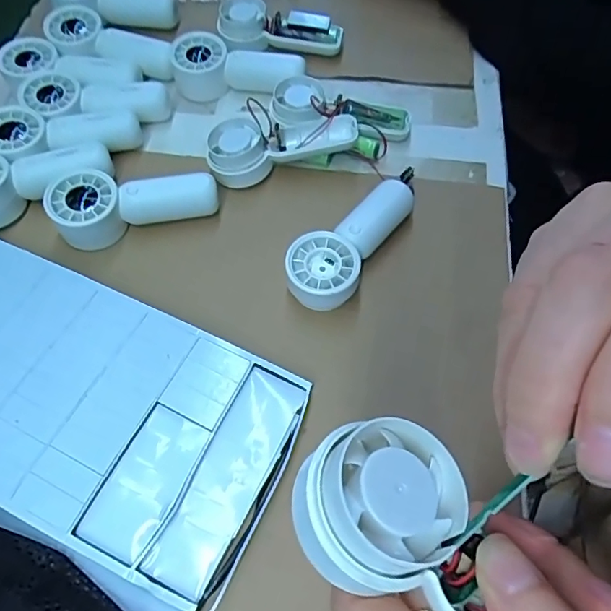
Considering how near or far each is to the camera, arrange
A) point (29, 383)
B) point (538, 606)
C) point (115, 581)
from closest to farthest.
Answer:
point (538, 606) < point (115, 581) < point (29, 383)

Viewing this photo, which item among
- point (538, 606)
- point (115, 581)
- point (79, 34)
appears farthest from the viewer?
point (79, 34)

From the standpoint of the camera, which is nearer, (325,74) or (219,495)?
(219,495)

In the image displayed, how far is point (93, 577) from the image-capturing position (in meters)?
0.249

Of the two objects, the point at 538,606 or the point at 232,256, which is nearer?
the point at 538,606

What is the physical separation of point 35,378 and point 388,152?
0.959 ft

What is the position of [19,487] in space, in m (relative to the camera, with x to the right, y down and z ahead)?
(-0.148, 0.094, 0.261)

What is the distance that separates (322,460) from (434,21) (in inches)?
18.13

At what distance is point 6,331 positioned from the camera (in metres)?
0.303

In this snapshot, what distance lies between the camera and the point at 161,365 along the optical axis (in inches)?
11.58

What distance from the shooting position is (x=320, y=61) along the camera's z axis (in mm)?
447

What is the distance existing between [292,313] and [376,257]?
70 mm

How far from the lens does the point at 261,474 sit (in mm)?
276

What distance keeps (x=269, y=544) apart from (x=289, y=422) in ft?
0.214

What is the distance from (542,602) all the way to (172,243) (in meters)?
0.303

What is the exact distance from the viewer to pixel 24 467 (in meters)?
0.265

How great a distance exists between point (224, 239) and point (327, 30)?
21.6 cm

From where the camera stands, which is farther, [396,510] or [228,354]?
[228,354]

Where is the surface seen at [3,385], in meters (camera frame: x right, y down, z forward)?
(-0.171, 0.045, 0.287)

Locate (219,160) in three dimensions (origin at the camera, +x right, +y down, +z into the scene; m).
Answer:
(-0.062, -0.105, 0.365)

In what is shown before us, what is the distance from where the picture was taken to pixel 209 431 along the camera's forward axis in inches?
11.04

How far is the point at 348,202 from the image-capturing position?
388mm

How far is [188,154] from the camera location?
1.318 feet
